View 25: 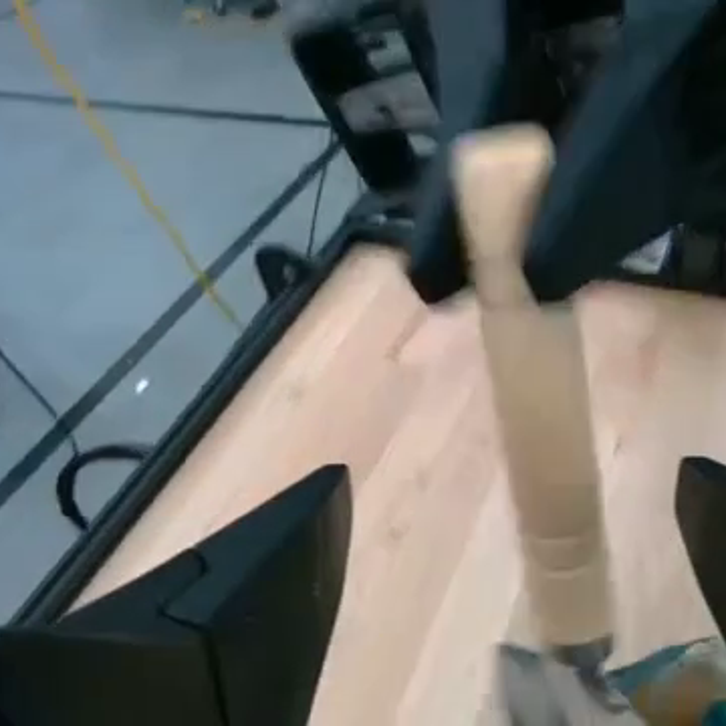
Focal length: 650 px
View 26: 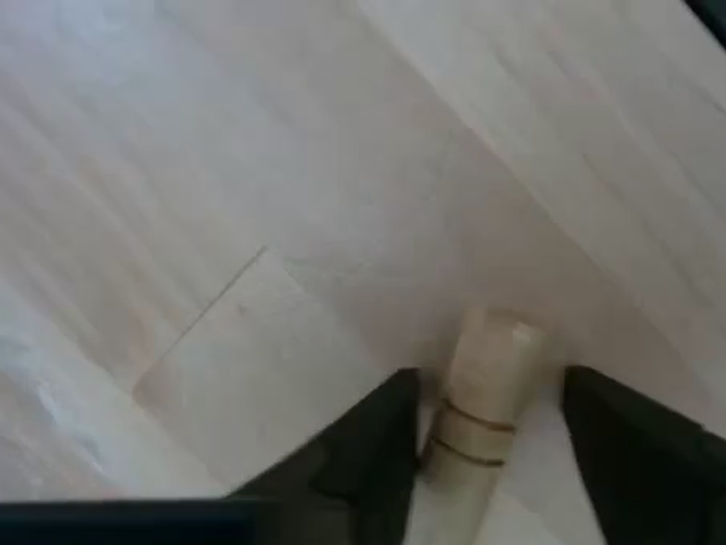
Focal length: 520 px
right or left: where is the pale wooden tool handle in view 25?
Right

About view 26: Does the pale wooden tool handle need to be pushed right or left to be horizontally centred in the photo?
Left

